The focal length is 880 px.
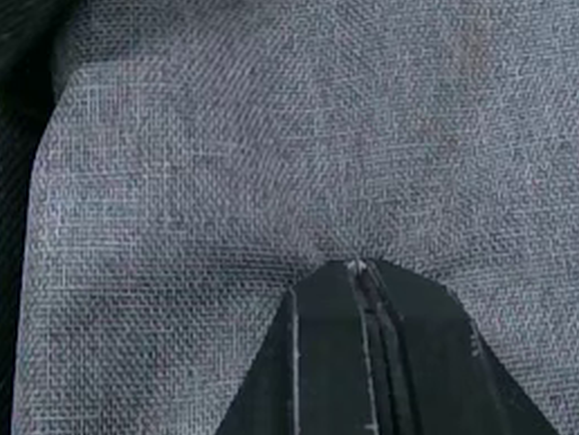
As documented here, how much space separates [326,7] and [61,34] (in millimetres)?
32

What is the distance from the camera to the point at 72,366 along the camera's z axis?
93 mm

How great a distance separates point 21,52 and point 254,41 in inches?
1.08

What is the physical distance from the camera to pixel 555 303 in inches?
3.86

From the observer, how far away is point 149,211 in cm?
9.8

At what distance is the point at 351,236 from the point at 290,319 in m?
0.03

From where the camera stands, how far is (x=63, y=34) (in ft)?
0.34

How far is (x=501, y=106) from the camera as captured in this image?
10.5cm

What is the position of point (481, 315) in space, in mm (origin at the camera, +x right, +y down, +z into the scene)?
(22, 11, 100)

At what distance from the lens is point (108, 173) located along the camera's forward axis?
0.10 meters

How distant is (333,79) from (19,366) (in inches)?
1.91

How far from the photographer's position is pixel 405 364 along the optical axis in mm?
74

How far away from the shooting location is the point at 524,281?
0.326 feet

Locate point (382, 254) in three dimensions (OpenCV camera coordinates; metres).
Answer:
(0.011, 0.004, 0.103)

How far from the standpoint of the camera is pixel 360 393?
0.232 feet

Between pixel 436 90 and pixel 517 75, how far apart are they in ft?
0.03

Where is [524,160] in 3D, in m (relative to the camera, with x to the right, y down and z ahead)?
(0.027, -0.007, 0.103)
